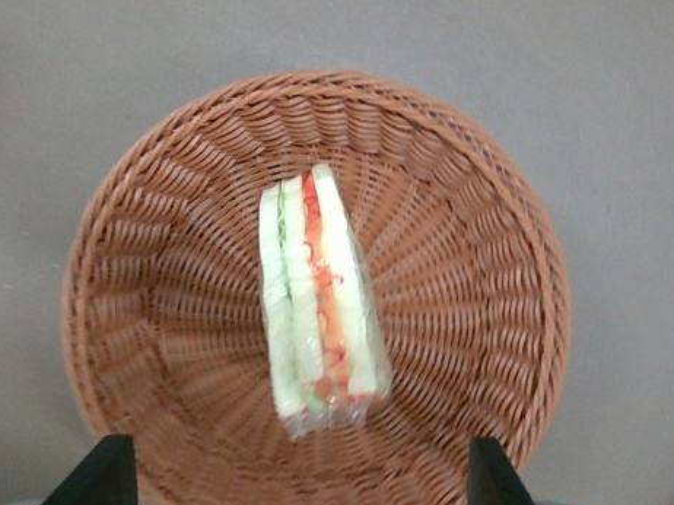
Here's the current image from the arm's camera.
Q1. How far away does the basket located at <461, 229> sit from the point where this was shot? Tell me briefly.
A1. Close to 36.1 cm.

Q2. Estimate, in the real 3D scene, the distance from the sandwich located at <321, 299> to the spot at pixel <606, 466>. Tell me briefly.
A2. approx 26.1 cm

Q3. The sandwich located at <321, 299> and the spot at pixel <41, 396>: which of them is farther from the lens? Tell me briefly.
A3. I'd go with the spot at pixel <41, 396>.

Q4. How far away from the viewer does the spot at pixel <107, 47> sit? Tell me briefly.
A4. 36.7 cm from the camera.

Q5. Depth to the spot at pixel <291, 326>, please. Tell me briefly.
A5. 26.7 cm or so.

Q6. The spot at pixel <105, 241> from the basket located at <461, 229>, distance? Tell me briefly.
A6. 21.6 cm

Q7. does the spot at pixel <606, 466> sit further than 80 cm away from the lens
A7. nope

